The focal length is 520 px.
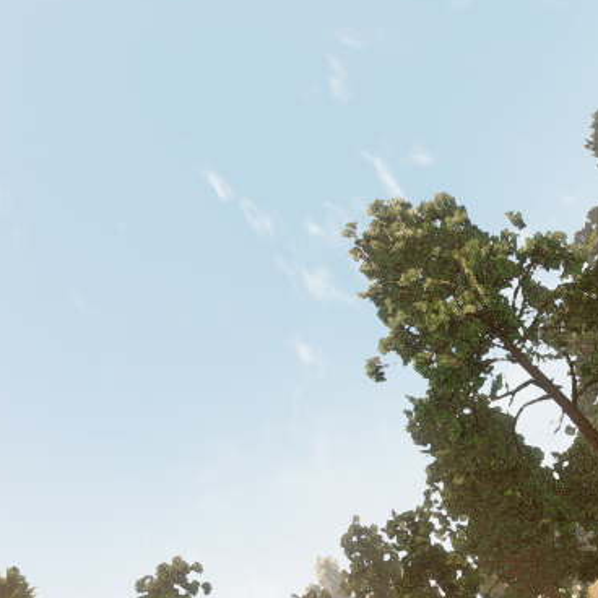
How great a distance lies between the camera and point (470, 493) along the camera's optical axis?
42280 mm

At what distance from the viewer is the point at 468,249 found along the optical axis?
126ft

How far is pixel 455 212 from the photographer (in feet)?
140

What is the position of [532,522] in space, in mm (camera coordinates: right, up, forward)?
(20902, -19924, 41617)

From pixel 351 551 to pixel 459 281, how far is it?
31353 millimetres

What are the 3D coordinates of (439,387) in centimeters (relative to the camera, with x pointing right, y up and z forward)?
(1130, -708, 3952)

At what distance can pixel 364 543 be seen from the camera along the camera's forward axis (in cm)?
4966

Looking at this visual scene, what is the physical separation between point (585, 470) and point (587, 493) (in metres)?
3.44

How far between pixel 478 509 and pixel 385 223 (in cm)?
2950

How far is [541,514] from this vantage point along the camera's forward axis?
122 feet

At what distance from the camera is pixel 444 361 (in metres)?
34.3

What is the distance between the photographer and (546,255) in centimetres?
3588

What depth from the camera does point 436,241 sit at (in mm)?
47622

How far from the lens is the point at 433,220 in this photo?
155 ft

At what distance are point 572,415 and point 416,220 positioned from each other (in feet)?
71.5

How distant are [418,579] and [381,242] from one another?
30.8 m

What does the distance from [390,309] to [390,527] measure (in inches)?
744

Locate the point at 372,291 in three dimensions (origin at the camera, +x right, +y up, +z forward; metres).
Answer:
(7.42, 0.47, 50.11)
